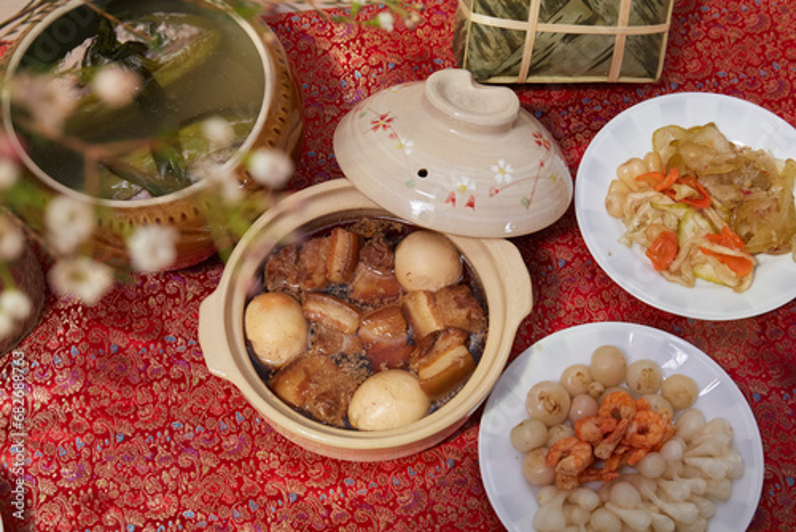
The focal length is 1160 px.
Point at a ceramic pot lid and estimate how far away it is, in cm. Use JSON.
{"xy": [456, 158], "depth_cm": 80.7}
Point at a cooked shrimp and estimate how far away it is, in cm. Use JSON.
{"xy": [647, 429], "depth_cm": 81.7}
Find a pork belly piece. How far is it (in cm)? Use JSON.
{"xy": [316, 387], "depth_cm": 82.1}
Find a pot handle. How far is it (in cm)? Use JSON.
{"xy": [513, 282], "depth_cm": 81.7}
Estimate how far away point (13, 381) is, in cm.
88.4
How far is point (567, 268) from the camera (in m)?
0.941
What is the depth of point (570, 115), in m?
1.000
